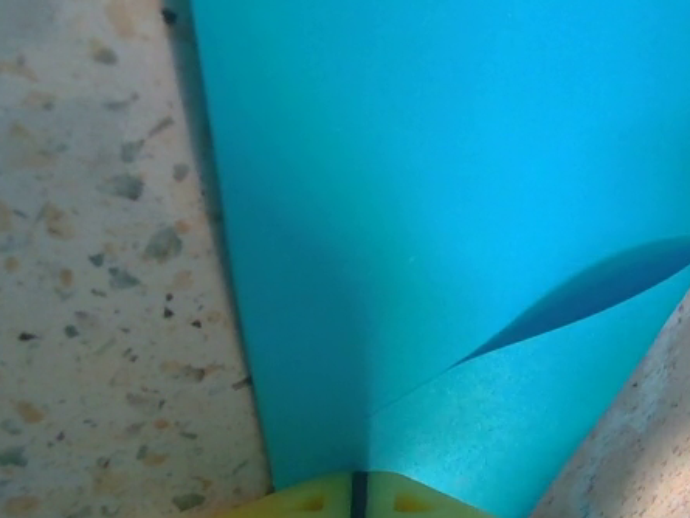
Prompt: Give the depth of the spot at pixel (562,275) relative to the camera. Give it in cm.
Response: Roughly 10.1 centimeters

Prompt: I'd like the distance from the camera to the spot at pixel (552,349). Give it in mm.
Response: Roughly 109 millimeters

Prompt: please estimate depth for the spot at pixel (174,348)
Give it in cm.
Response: Roughly 6.5 centimeters

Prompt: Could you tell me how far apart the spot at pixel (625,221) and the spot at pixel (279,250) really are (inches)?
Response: Roughly 2.7 inches

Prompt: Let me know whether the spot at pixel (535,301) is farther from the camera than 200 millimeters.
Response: Nope

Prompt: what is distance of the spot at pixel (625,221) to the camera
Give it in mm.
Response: Roughly 106 millimeters

